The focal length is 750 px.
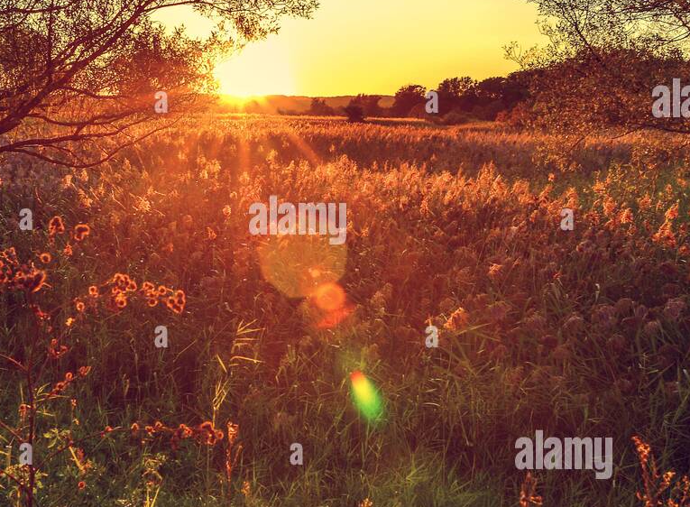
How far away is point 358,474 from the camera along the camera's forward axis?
5247 mm

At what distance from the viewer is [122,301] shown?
2736 mm

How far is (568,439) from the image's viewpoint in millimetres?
5606

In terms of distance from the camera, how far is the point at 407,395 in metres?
6.02

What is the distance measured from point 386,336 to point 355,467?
5.25ft

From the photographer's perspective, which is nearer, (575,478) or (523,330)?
(575,478)

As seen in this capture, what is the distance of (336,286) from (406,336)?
112 centimetres

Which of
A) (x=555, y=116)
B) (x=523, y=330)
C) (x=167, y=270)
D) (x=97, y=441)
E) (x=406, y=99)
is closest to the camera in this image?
(x=97, y=441)

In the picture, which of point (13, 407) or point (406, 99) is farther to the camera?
point (406, 99)

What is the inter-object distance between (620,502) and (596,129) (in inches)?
225

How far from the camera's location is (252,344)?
6.68 meters

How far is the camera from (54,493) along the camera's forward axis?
14.7 ft

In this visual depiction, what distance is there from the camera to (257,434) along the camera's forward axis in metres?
5.64

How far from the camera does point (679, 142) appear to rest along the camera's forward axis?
9.44 metres

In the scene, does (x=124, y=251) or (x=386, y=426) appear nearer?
(x=386, y=426)

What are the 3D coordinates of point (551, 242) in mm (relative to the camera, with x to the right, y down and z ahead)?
(2239, -121, 8373)

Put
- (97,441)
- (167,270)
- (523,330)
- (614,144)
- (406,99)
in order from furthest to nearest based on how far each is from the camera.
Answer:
(406,99)
(614,144)
(167,270)
(523,330)
(97,441)

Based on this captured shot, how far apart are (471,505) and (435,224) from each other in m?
4.29

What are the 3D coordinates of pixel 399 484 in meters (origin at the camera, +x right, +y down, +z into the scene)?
(0.35, 1.53, 5.01)

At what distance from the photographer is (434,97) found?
846cm

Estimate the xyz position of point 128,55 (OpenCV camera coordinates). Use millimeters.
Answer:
(-2167, -1979, 7434)

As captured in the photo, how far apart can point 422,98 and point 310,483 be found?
2073 inches

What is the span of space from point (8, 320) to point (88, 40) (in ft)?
9.69
